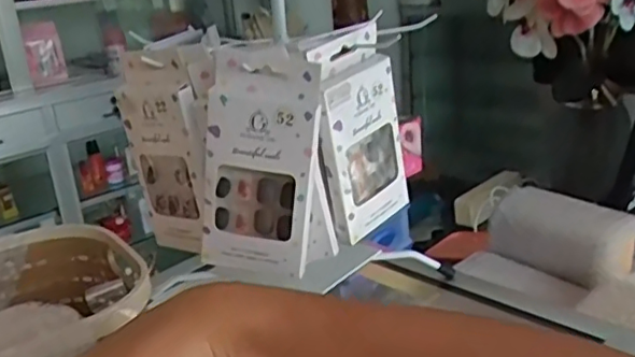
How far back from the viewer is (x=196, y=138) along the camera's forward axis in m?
0.422

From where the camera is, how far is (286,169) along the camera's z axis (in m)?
0.405

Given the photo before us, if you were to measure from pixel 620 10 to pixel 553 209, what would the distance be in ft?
1.725

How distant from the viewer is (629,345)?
19.07 inches

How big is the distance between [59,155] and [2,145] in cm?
14.0

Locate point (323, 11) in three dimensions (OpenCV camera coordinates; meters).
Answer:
(0.023, -0.636, 2.485)

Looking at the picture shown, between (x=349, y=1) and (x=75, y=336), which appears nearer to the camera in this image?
(x=75, y=336)

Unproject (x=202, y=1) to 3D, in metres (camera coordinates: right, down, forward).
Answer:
(-0.407, -0.628, 2.319)

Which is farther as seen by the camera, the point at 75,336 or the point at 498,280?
the point at 498,280

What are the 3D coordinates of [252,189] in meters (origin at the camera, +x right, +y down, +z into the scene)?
(-0.042, 0.007, 0.419)

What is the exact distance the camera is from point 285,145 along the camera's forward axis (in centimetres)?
39.9

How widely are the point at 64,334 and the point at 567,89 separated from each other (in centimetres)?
106.1

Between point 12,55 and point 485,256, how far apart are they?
1.458 metres

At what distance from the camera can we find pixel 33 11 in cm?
179.0

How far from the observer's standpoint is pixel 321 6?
8.069 ft

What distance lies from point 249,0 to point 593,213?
5.585 feet

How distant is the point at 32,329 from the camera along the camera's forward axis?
0.360m

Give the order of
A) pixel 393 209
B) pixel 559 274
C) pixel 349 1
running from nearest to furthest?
pixel 393 209
pixel 559 274
pixel 349 1

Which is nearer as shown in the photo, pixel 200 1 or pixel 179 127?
pixel 179 127

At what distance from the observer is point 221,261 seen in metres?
0.433

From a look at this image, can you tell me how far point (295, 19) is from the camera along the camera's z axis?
235.9cm

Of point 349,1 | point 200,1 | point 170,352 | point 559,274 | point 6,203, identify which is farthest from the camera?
point 349,1

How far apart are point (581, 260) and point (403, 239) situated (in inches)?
7.98
